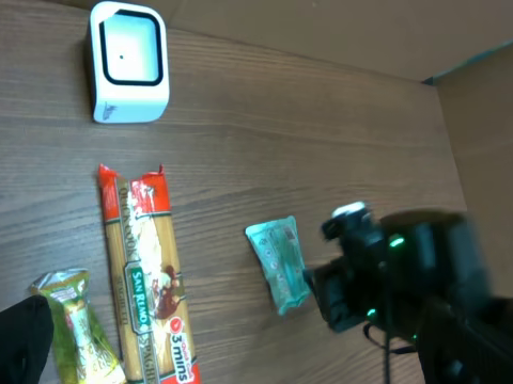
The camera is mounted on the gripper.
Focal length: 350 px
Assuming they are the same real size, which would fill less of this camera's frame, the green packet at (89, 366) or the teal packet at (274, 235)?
the teal packet
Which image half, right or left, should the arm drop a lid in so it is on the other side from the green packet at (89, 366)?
right
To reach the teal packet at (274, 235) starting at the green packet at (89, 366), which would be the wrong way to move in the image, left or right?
left
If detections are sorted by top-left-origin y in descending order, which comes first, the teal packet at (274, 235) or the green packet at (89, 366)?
the green packet
